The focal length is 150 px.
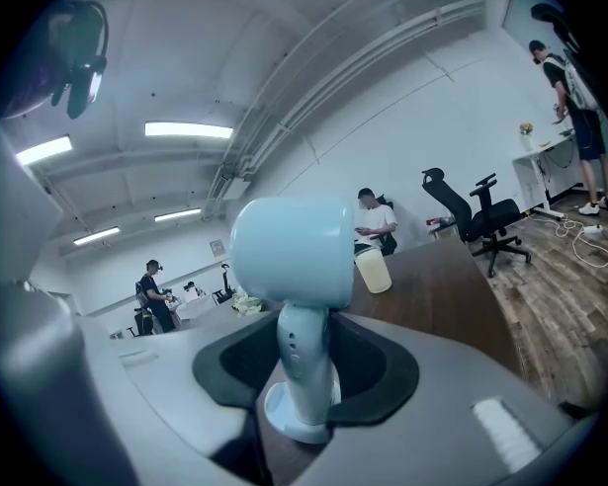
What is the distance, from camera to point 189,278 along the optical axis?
13.349 feet

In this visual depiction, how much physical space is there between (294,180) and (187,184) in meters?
2.808

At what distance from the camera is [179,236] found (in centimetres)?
410.6

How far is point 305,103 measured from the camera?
175.5 centimetres

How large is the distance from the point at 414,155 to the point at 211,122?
3474mm

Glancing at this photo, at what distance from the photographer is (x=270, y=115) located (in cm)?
236.6

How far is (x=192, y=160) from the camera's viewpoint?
246.0cm

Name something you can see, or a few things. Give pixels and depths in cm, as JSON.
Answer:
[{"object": "fan", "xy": [294, 254], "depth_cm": 7.8}]

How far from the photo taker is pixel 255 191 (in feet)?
12.718

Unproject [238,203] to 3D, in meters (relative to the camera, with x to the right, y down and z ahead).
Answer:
(-2.143, -1.273, 4.604)

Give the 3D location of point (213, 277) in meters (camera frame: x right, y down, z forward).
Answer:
(-3.092, 1.170, 4.609)

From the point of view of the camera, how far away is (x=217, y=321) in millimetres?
557

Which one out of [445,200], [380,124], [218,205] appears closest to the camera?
[445,200]

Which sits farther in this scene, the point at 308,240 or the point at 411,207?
the point at 411,207

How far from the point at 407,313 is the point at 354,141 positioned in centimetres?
254.4

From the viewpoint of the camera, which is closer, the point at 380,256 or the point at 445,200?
the point at 380,256

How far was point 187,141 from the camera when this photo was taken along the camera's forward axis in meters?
2.136

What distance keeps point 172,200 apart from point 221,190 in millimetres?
1589
